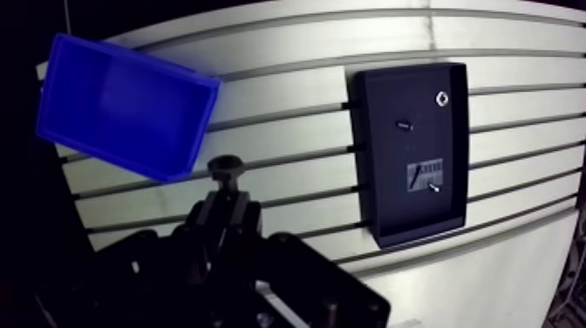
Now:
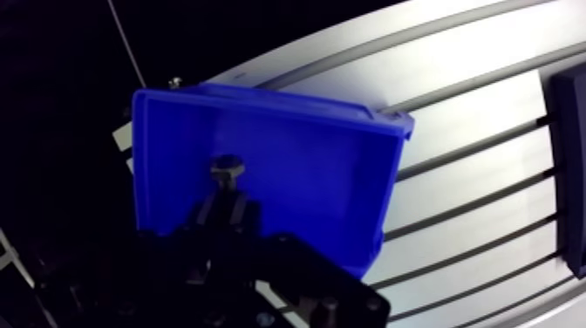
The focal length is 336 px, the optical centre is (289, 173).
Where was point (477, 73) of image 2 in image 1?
[288, 61]
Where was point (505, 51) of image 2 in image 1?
[316, 48]
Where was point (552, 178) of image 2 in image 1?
[352, 154]
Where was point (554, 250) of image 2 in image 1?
[358, 220]
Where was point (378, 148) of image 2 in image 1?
[200, 101]
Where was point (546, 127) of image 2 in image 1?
[347, 111]
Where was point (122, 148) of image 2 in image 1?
[39, 78]
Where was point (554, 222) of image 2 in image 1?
[356, 194]
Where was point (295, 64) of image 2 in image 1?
[160, 37]
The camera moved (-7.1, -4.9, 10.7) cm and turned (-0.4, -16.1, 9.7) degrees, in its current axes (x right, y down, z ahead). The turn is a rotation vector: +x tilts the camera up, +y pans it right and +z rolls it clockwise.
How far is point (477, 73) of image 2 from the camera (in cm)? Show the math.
Match in image 1: (288, 61)
Lens distortion: too large to triangulate
Estimated depth ≈ 21.7 cm
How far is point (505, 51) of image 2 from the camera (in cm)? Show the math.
Match in image 1: (316, 48)
Lens distortion: too large to triangulate
Estimated depth ≈ 20.6 cm
